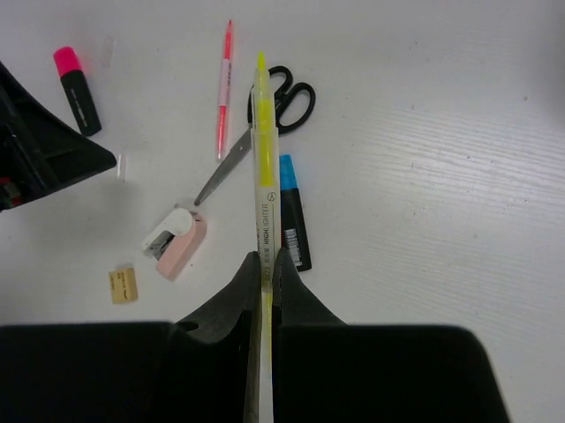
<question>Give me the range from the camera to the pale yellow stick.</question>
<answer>12.9 centimetres.</answer>
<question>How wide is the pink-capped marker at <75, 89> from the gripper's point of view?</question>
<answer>It measures about 2.6 centimetres.</answer>
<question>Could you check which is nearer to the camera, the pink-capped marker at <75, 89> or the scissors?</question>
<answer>The scissors are nearer the lens.</answer>
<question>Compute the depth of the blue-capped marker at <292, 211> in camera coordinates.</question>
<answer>About 30.4 centimetres from the camera.</answer>
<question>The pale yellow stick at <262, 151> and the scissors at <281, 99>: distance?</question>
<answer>21.3 centimetres</answer>
